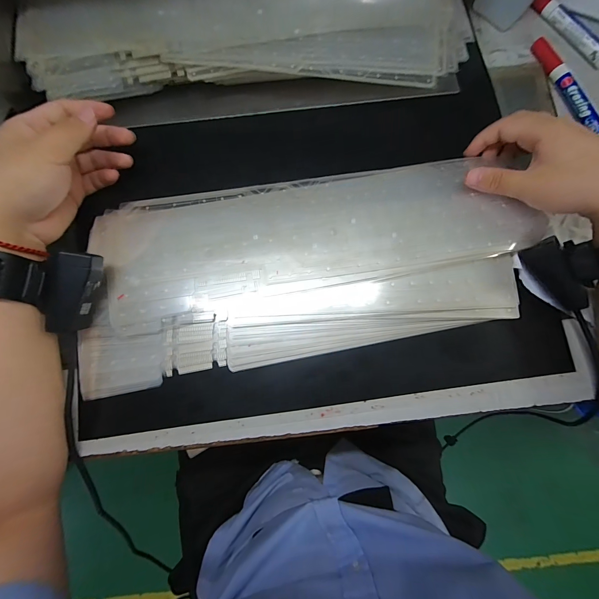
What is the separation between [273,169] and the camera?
49.4 centimetres

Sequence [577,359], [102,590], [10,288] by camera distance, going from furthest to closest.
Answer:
[102,590]
[577,359]
[10,288]

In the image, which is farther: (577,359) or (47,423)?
(577,359)

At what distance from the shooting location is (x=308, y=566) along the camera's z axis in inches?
11.96

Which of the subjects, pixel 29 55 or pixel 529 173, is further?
pixel 29 55

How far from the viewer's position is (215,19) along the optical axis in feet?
0.967

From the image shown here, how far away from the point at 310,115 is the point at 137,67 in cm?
24.4

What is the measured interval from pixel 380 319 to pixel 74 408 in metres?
0.300

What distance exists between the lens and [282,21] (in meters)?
0.293

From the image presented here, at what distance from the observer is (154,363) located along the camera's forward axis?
0.278m

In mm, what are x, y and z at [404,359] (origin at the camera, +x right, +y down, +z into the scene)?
(103, 59, 289)

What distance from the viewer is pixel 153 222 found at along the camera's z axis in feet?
0.982

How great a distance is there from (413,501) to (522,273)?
13.68 inches

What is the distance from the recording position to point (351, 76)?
29.7cm

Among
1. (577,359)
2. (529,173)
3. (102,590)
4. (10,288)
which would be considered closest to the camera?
(10,288)

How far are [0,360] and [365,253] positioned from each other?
313 millimetres

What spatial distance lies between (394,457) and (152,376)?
1.228 ft

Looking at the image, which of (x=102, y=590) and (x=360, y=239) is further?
(x=102, y=590)

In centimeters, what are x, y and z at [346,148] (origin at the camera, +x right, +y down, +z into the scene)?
(7.6, -24.7, 47.7)

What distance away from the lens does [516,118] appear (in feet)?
0.907

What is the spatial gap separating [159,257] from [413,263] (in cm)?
24.9

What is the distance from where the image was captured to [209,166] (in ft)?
1.496

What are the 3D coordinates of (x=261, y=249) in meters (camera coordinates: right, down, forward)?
(-0.037, -0.049, 0.285)
